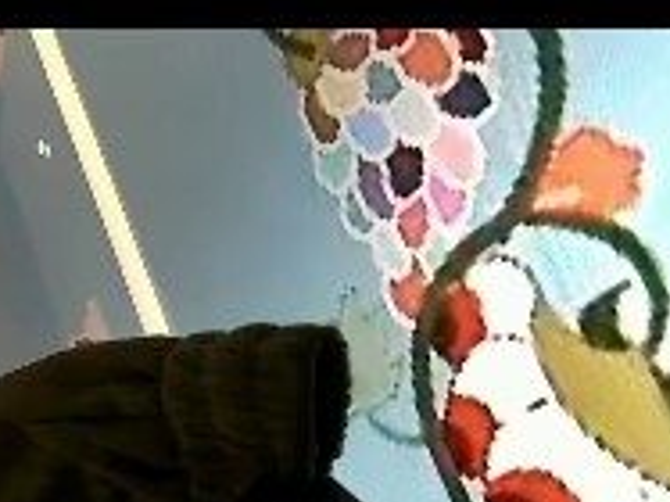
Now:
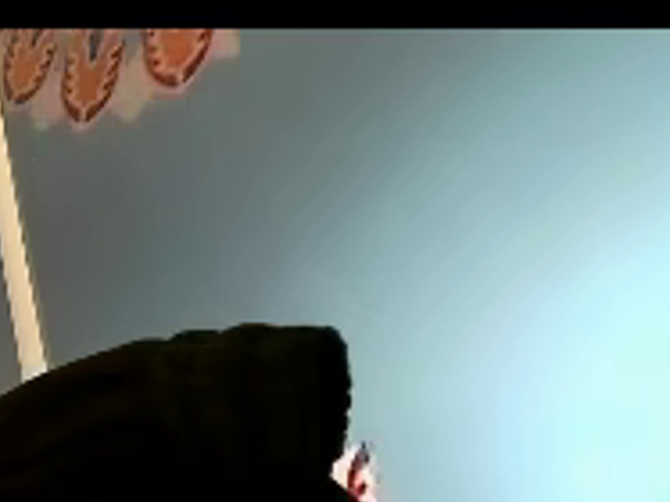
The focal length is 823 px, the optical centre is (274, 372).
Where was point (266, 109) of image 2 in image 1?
out of view
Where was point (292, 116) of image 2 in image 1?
out of view
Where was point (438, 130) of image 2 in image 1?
out of view
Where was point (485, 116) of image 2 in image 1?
out of view
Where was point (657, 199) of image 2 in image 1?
out of view
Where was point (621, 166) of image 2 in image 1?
out of view
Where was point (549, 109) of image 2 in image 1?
out of view
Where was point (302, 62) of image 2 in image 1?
out of view
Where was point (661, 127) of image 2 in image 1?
out of view
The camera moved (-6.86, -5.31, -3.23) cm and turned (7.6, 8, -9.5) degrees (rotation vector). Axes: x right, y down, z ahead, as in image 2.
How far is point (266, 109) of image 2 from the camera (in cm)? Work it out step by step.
In image 1: out of view, so can't triangulate
Depth ≈ 36.7 cm
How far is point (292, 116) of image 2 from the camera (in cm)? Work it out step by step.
In image 1: out of view, so can't triangulate
Depth ≈ 35.8 cm
